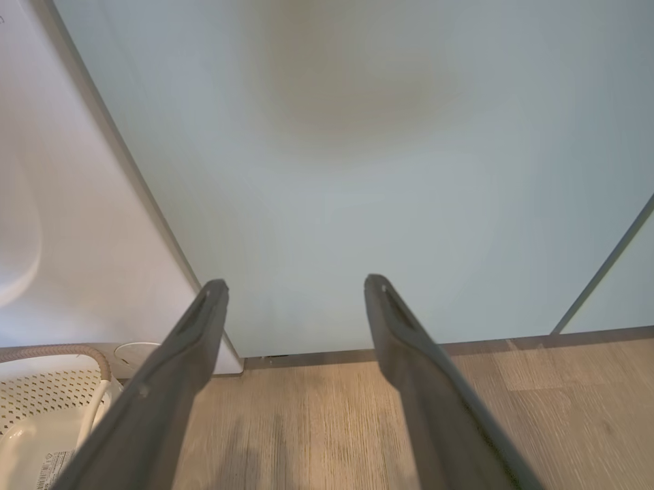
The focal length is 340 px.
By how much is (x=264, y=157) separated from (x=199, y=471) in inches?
17.05

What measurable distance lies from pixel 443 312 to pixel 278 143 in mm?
284

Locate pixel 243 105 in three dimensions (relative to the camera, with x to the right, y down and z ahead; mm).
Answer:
(-53, -88, 207)

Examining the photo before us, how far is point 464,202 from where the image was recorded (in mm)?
281

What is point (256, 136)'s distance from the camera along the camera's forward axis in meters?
0.22

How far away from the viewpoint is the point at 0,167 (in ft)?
0.78

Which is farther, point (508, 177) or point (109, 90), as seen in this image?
point (508, 177)

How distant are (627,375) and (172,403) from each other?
638 mm

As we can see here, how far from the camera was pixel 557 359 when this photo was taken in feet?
1.67

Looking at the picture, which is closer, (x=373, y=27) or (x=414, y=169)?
(x=373, y=27)

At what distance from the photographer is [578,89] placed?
221 millimetres

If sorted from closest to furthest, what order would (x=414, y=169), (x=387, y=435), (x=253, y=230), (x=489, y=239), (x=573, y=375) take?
1. (x=414, y=169)
2. (x=253, y=230)
3. (x=489, y=239)
4. (x=387, y=435)
5. (x=573, y=375)

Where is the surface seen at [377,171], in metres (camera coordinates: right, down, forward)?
(0.037, -0.054, 0.252)

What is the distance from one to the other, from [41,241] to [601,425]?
67.9 cm

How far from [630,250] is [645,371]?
0.27 meters

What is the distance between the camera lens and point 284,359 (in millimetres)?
526

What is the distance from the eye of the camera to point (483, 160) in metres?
0.25

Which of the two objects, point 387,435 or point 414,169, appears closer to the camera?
point 414,169

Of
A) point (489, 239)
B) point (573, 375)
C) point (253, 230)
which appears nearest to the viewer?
point (253, 230)

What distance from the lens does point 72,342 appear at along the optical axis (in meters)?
0.40

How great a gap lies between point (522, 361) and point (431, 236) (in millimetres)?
336

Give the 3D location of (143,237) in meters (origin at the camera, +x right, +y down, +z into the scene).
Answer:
(-0.161, -0.006, 0.280)

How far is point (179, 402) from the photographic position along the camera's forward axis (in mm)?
69
